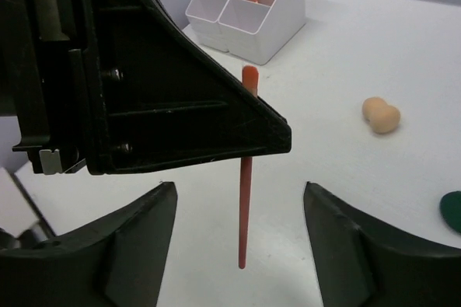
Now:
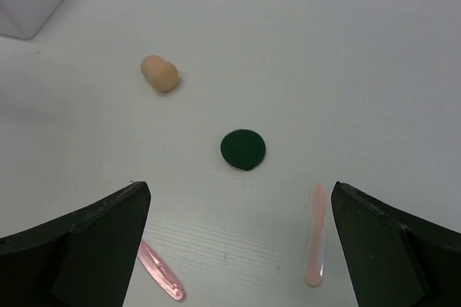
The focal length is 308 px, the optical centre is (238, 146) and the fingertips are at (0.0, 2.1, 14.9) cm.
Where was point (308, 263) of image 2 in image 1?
out of view
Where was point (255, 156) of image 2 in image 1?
out of view
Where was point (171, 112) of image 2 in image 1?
[385, 154]
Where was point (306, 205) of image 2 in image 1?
out of view
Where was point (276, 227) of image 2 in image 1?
out of view
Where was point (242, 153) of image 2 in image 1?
out of view
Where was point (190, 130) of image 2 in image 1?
[404, 178]
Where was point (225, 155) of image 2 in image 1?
[443, 213]
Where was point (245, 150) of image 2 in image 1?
out of view
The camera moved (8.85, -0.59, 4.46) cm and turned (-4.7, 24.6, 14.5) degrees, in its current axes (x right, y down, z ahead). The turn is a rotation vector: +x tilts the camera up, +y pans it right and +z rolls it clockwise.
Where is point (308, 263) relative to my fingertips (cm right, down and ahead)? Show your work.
Match in image 1: out of view, so can't triangulate
Depth: about 29.8 cm
Right of the camera = (x - centre x) * depth / focal length = (308 - 238) * 29.8 / 308 = 6.8 cm
Down from the camera = (y - centre y) * depth / focal length = (263 - 146) * 29.8 / 308 = 11.3 cm
From the fingertips = (right, down, depth) - fingertips = (6.8, 11.3, 29.8) - (0.0, 2.1, 14.9) = (6.8, 9.2, 14.9) cm
Between the fingers? no
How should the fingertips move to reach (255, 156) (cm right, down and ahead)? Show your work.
Match in image 1: out of view, so can't triangulate
Depth: about 34.7 cm
Right of the camera = (x - centre x) * depth / focal length = (255 - 238) * 34.7 / 308 = 1.9 cm
Down from the camera = (y - centre y) * depth / focal length = (156 - 146) * 34.7 / 308 = 1.1 cm
From the fingertips = (right, down, depth) - fingertips = (1.9, 1.1, 34.7) - (0.0, 2.1, 14.9) = (1.9, -1.0, 19.8) cm
Between the fingers? no
